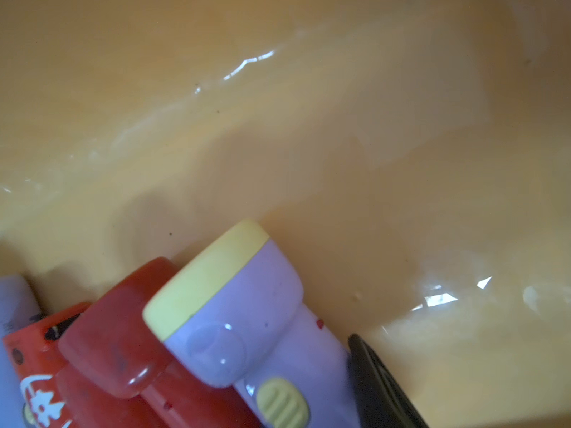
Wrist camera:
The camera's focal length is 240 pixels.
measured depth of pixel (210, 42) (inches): 4
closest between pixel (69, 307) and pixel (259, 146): pixel (259, 146)
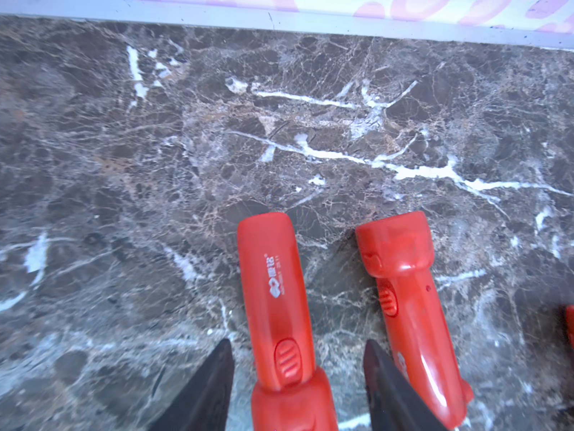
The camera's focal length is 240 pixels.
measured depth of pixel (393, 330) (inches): 6
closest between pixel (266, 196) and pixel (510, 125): pixel (266, 196)
